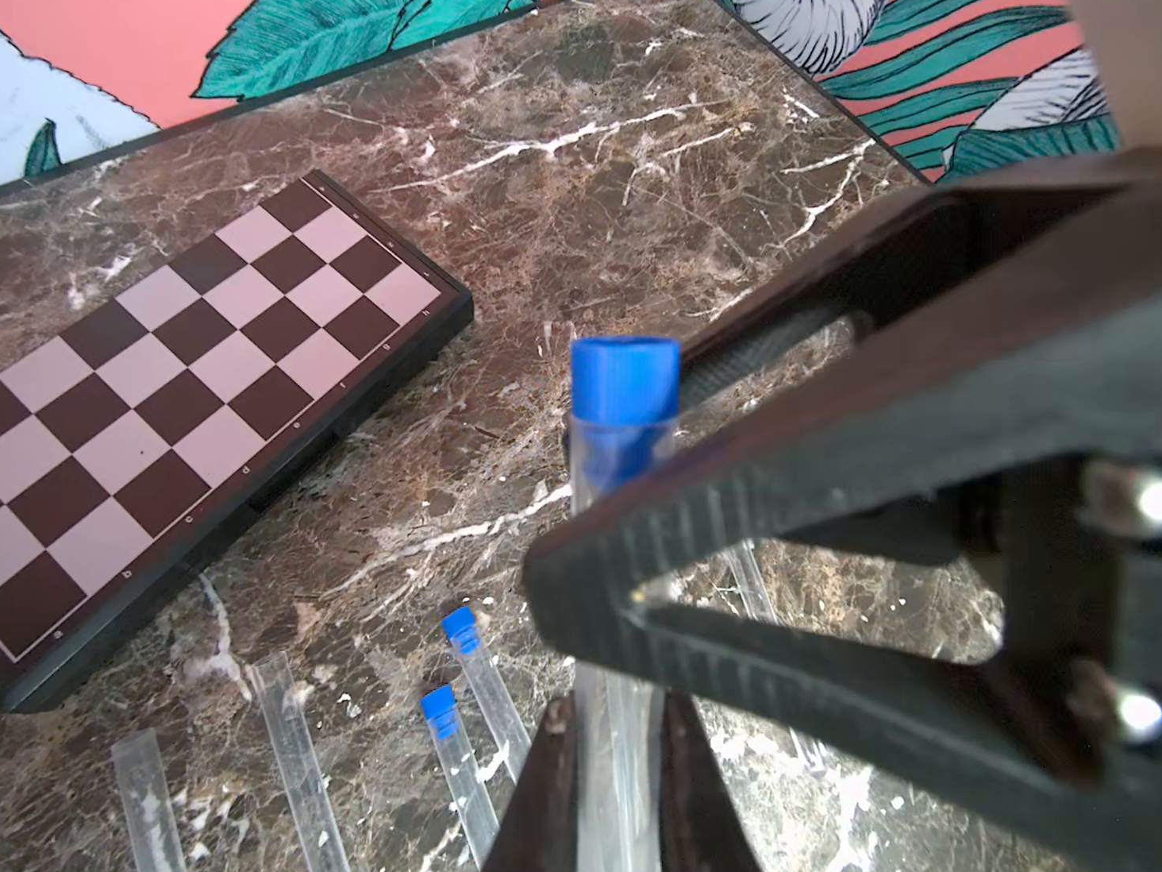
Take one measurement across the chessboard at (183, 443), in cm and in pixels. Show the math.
Real span ≈ 14.6 cm
Endpoints: (74, 323), (252, 519)
Apparent span = √((252 - 74)² + (519 - 323)²) = 265 px
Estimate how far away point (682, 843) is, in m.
0.063
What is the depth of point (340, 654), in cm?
27.5
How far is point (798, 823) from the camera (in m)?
0.275
